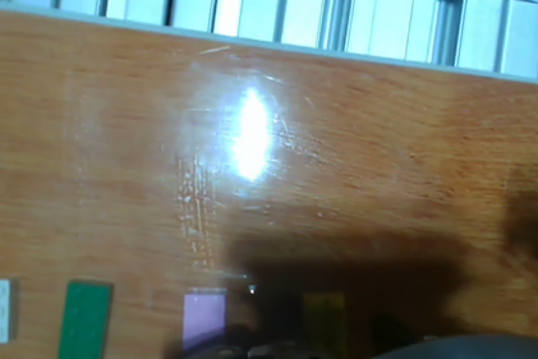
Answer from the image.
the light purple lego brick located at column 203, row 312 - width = 1.5 cm
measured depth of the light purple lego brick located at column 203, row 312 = 22.6 cm
